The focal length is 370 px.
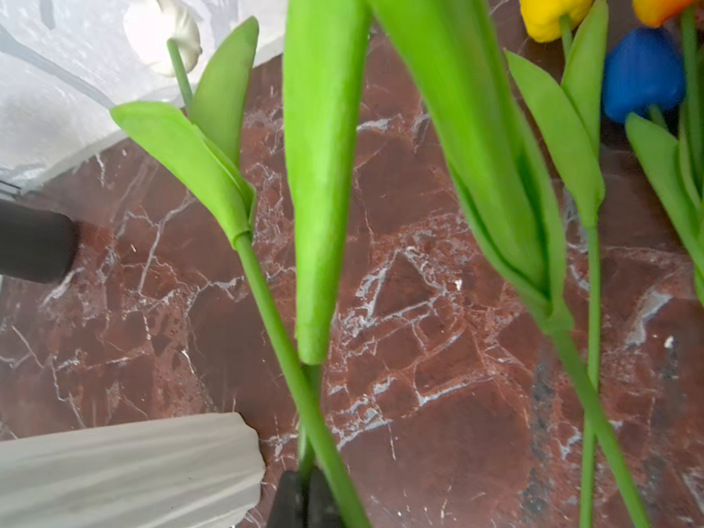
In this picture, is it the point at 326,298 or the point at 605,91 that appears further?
the point at 605,91

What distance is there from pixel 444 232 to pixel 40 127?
62.1 centimetres

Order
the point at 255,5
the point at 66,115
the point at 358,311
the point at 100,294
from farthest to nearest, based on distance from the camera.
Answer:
the point at 66,115
the point at 100,294
the point at 255,5
the point at 358,311

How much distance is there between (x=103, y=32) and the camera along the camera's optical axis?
381mm

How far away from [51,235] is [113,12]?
28.3cm

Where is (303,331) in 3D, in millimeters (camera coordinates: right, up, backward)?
(-12, -15, -83)

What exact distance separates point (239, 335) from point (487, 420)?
208mm

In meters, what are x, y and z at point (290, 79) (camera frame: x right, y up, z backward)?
(-0.013, 0.034, -0.072)

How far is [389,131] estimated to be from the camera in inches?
11.95

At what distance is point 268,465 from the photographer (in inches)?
11.32

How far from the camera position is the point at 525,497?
0.217 m

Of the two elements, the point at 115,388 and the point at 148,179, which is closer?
the point at 115,388

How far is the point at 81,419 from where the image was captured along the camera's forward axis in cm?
40.4

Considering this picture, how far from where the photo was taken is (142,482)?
19.5 centimetres

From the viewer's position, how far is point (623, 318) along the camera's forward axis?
0.218 meters

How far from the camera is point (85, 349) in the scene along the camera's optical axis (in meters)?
0.427

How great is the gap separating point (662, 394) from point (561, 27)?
203 mm

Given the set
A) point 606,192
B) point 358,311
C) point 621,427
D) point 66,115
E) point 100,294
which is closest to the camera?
point 621,427

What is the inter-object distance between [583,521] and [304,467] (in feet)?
0.619

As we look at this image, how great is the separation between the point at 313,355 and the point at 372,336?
0.633 feet

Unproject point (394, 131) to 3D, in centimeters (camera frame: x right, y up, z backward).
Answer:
(3.1, 9.7, -30.1)

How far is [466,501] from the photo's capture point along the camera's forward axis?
0.747 feet

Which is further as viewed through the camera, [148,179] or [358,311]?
[148,179]
